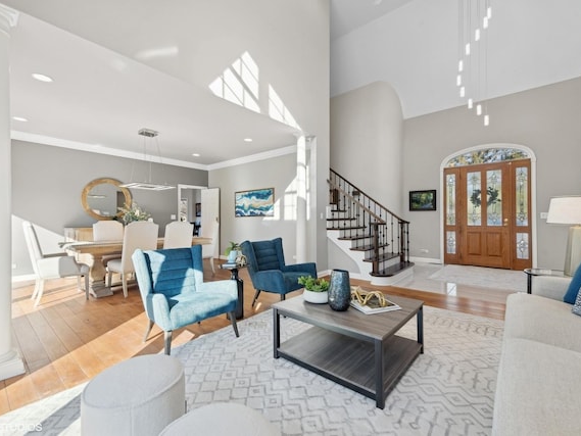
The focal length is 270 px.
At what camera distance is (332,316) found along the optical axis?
201 cm

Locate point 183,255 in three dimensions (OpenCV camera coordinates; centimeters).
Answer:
(-111, 39, 277)

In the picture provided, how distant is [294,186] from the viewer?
6.12m

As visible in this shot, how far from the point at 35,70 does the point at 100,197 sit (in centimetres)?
355

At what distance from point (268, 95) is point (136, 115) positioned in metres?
2.01

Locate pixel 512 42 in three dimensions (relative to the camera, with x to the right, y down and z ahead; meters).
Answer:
(4.05, -3.22, 5.07)

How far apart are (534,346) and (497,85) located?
625 cm

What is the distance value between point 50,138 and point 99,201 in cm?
145

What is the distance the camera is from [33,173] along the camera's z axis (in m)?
5.00

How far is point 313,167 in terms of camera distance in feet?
17.2

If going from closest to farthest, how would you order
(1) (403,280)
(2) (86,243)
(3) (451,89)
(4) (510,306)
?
(4) (510,306)
(2) (86,243)
(1) (403,280)
(3) (451,89)

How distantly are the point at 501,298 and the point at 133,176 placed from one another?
7500 millimetres

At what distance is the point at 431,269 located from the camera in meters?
5.98

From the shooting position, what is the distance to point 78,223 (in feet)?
18.2

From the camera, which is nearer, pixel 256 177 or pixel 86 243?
pixel 86 243

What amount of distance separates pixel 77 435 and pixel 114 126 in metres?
4.44

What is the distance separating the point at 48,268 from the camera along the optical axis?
11.7 feet

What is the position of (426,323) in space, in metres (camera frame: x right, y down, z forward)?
(1.48, 1.15, 3.00)

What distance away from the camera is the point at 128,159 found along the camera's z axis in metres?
6.30

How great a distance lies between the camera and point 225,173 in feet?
24.8

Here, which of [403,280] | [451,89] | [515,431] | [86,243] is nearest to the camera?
[515,431]

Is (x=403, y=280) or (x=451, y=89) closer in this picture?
(x=403, y=280)

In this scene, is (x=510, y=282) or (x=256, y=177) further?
(x=256, y=177)
